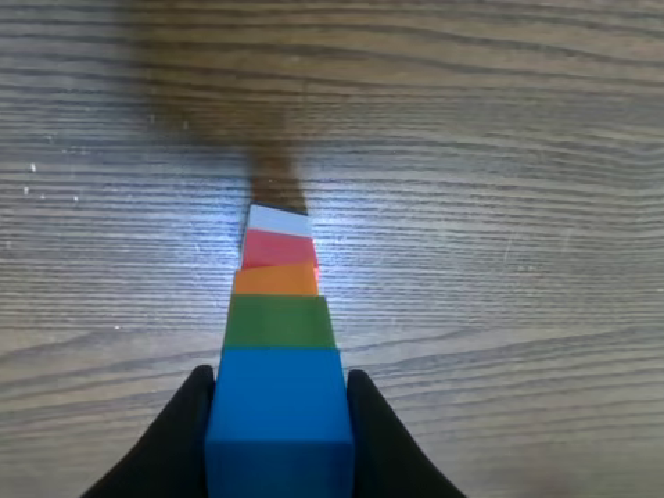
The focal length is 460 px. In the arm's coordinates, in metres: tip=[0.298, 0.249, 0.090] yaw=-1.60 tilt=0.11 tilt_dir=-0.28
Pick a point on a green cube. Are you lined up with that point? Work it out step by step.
Green cube: pixel (279, 322)
Spot straight below the gripper: (279, 393)
Error right in the picture ≈ 0.000 m
Error up in the picture ≈ 0.010 m
Picture right, in the arm's axes = (cos(yaw), sin(yaw)) = (cos(-1.60), sin(-1.60)) = (-0.029, -1.000)
Picture up, in the arm's axes = (-sin(yaw), cos(yaw)) = (1.000, -0.029)
Move = error right × picture right + error up × picture up = 0.000 × (-0.029, -1.000) + 0.010 × (1.000, -0.029) = (0.010, 0.000) m
New position = tip + move = (0.298, 0.249) + (0.010, 0.000) = (0.308, 0.249) m
Length of the move = √(0.010² + 0.000²) = 0.010 m
Lined up (within 0.02 m)? 0.010 < 0.02, so yes
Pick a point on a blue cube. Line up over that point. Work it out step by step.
Blue cube: pixel (279, 396)
Spot straight below the gripper: (279, 393)
Error right in the picture ≈ 0.000 m
Error up in the picture ≈ 0.010 m
Picture right, in the arm's axes = (cos(yaw), sin(yaw)) = (cos(-1.60), sin(-1.60)) = (-0.029, -1.000)
Picture up, in the arm's axes = (-sin(yaw), cos(yaw)) = (1.000, -0.029)
Move = error right × picture right + error up × picture up = 0.000 × (-0.029, -1.000) + 0.010 × (1.000, -0.029) = (0.010, 0.000) m
New position = tip + move = (0.298, 0.249) + (0.010, 0.000) = (0.308, 0.249) m
Length of the move = √(0.010² + 0.000²) = 0.010 m
Lined up before moving (within 0.02 m)? 0.010 < 0.02, so yes
